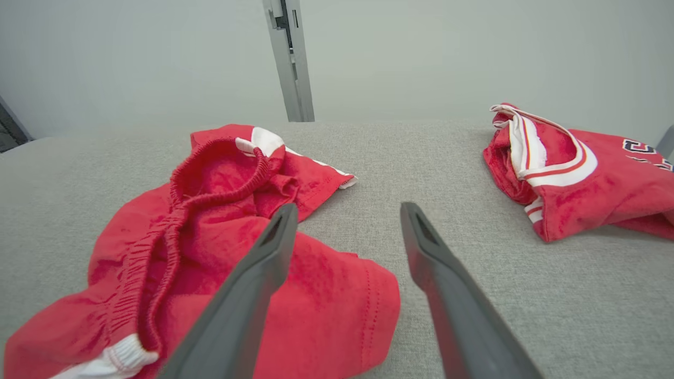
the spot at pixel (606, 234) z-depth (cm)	20
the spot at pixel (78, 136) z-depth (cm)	45
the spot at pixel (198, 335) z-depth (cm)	6
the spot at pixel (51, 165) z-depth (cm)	36
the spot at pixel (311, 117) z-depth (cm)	73
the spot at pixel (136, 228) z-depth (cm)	20
